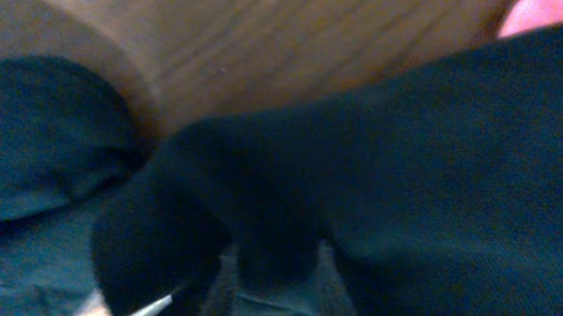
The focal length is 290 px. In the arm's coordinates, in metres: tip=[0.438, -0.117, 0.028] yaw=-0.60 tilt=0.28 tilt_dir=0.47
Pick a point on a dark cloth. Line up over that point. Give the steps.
Dark cloth: at (405, 170)
Where the gripper would land: (272, 237)
Offset right in the picture ≈ 0.054 m
Offset up in the picture ≈ 0.025 m
Picture right, in the arm's axes = (cos(yaw), sin(yaw)) = (cos(-0.60), sin(-0.60)) = (0.825, -0.565)
Picture up, in the arm's axes = (-sin(yaw), cos(yaw)) = (0.565, 0.825)
Move = offset right * picture right + offset up * picture up = 0.054 * (0.825, -0.565) + 0.025 * (0.565, 0.825) = (0.059, -0.010) m
Goal = tip + move = (0.438, -0.117) + (0.059, -0.010) = (0.497, -0.127) m
Length of the move = sqrt(0.059^2 + (-0.010)^2) = 0.060 m
Lined up to begin with (within 0.02 m)? 0.060 >= 0.02, so no
